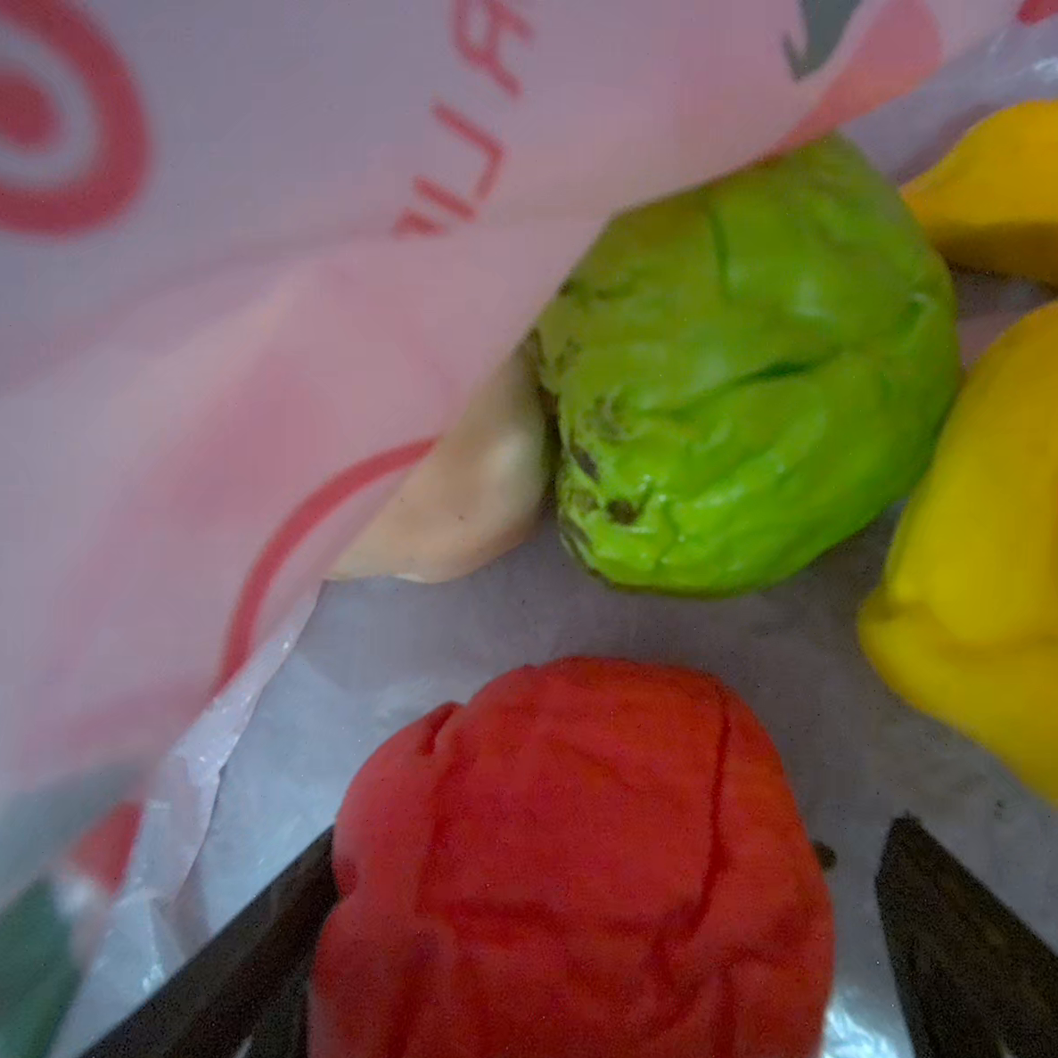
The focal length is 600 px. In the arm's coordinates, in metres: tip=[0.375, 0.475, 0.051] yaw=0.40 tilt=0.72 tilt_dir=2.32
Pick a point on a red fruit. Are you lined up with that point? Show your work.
Red fruit: pixel (573, 879)
Spot straight below the gripper: (606, 863)
Gap right in the picture: about 0.001 m
Gap up in the picture: about 0.003 m
Picture right, in the arm's axes = (cos(yaw), sin(yaw)) = (cos(0.40), sin(0.40)) = (0.921, 0.389)
Picture up, in the arm's axes = (-sin(yaw), cos(yaw)) = (-0.389, 0.921)
Move = gap right * picture right + gap up * picture up = 0.001 * (0.921, 0.389) + 0.003 * (-0.389, 0.921) = (0.000, 0.003) m
Target = tip + move = (0.375, 0.475) + (0.000, 0.003) = (0.375, 0.478) m
Distance to move = sqrt(0.000^2 + 0.003^2) = 0.003 m
Lined up (within 0.02 m)? 0.003 < 0.02, so yes
